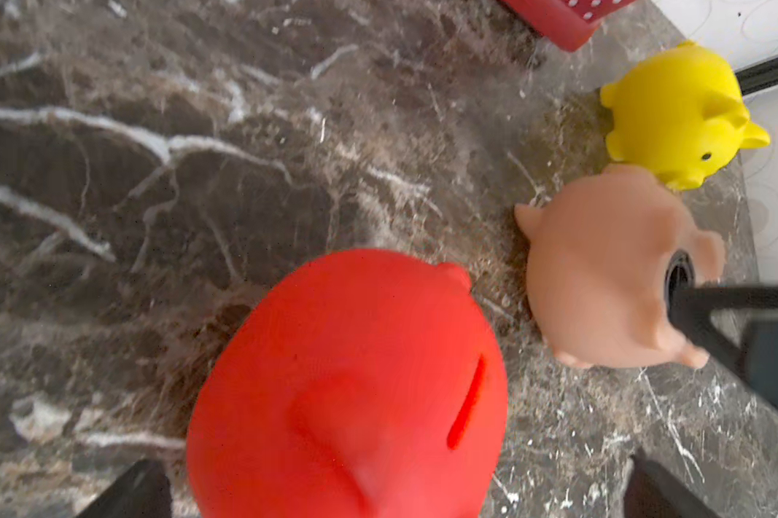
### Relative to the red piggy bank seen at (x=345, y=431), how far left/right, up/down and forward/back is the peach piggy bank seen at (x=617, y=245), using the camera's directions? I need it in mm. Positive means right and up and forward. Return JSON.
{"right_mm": 142, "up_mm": 34, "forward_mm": 157}

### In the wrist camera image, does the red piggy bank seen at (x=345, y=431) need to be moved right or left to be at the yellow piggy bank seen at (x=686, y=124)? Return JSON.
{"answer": "right"}

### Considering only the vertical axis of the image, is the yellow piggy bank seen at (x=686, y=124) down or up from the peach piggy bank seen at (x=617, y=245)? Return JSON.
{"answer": "up"}

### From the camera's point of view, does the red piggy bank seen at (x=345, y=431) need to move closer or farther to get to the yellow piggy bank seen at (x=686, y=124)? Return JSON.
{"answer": "farther"}

